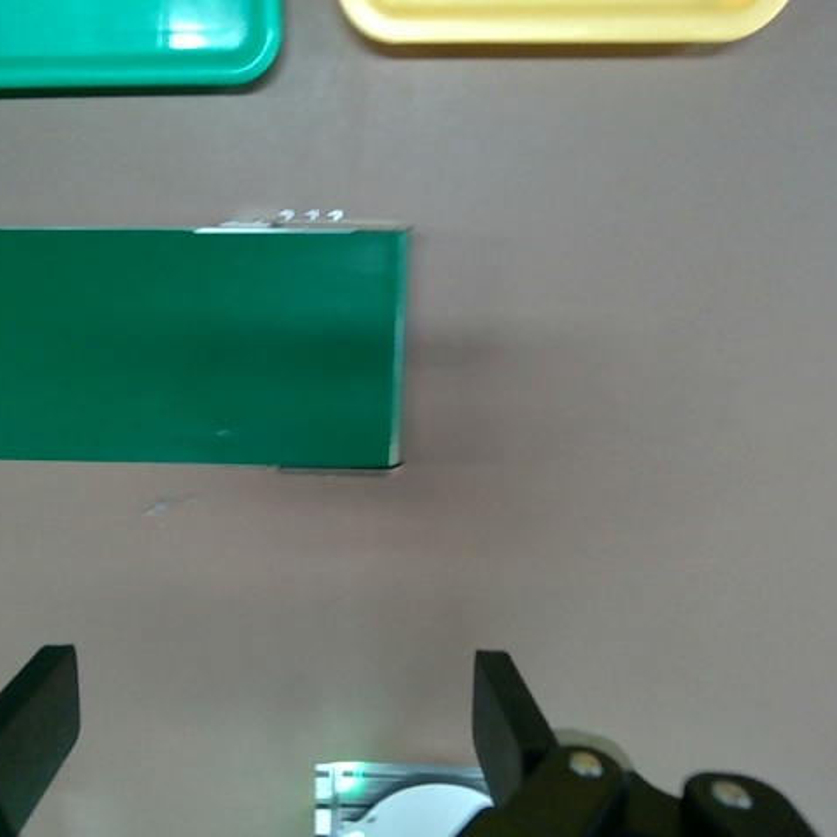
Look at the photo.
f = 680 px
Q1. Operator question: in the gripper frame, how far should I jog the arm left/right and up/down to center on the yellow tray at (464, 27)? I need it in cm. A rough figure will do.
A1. Right: 10 cm and up: 27 cm.

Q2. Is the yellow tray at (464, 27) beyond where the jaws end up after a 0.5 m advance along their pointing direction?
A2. Nope.

